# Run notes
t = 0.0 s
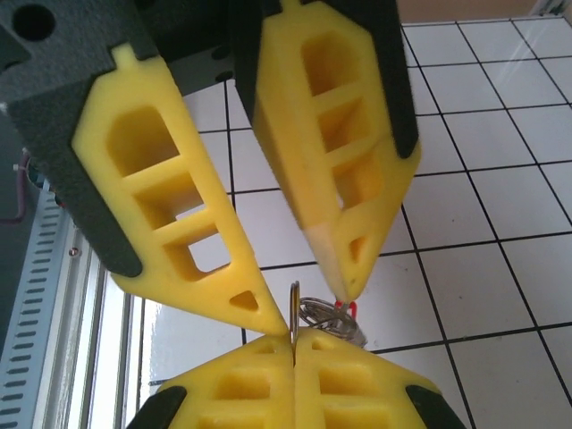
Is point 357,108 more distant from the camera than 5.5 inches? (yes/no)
no

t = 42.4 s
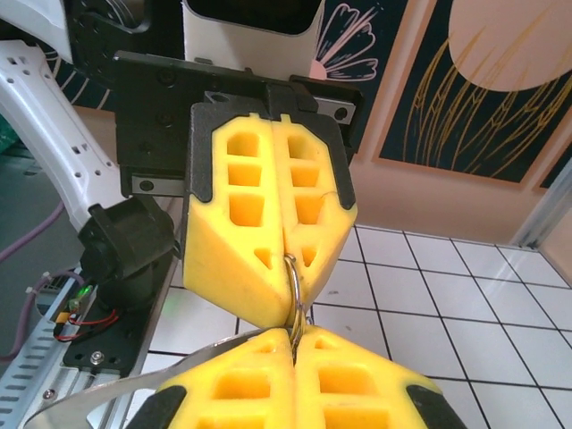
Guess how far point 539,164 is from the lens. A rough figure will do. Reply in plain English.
Its depth is about 27 inches.

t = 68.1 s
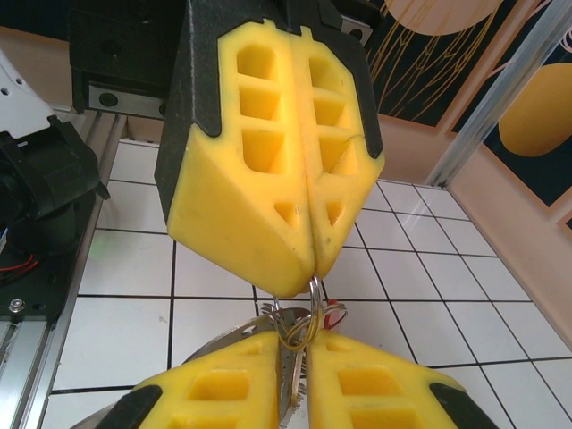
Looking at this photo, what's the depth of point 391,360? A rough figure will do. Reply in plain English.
Close to 3 inches.

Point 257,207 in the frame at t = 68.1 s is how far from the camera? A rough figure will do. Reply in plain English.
About 3 inches.

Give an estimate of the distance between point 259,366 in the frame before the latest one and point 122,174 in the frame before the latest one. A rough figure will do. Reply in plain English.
Close to 4 inches.

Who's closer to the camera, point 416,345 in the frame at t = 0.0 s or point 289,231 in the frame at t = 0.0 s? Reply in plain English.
Point 416,345 in the frame at t = 0.0 s.

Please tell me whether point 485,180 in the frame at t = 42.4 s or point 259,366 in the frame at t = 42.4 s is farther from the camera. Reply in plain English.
Probably point 485,180 in the frame at t = 42.4 s.

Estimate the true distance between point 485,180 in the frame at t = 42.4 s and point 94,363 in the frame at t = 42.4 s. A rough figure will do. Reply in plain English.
About 29 inches.

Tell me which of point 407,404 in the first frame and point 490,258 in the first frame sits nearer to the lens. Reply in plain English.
Point 407,404 in the first frame is closer.

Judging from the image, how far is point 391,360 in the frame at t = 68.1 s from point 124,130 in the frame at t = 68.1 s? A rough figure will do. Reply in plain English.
Roughly 26 inches in a straight line.

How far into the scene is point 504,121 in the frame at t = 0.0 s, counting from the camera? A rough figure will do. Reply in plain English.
20 inches.

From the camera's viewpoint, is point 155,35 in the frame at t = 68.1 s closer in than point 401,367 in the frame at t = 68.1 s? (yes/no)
no

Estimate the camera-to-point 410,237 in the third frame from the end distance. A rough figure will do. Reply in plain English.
I'd estimate 16 inches.

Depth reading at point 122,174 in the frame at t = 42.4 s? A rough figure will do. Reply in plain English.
I'd say 6 inches.

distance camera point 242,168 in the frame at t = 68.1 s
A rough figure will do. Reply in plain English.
Approximately 3 inches.

